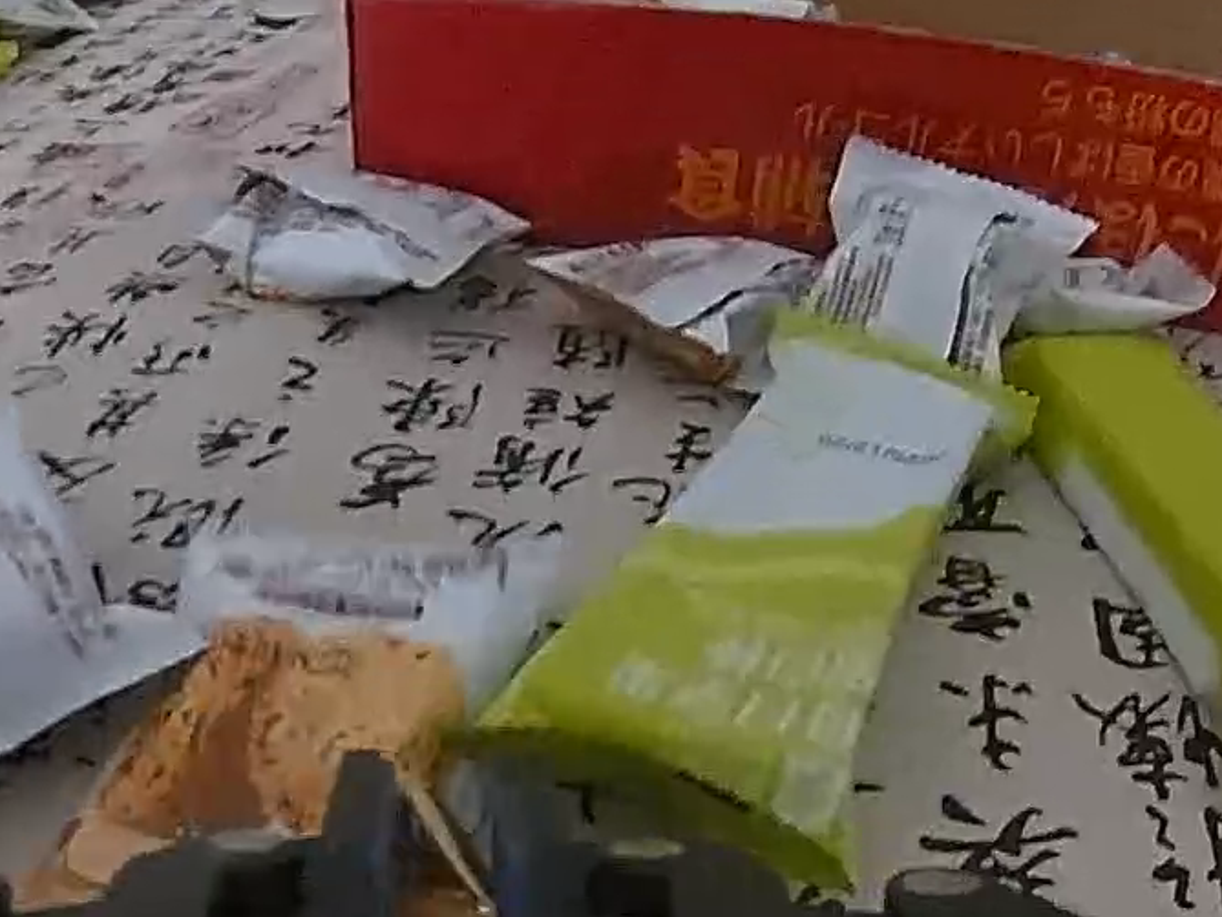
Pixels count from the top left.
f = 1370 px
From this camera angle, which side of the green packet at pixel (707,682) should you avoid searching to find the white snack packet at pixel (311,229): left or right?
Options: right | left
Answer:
right
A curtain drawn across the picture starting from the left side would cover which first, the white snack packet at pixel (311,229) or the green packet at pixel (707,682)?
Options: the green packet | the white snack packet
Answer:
the white snack packet
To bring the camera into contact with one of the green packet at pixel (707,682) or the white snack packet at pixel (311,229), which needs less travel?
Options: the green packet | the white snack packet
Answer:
the green packet
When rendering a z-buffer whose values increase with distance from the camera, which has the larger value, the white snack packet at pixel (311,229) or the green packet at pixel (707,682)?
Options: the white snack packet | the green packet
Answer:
the white snack packet
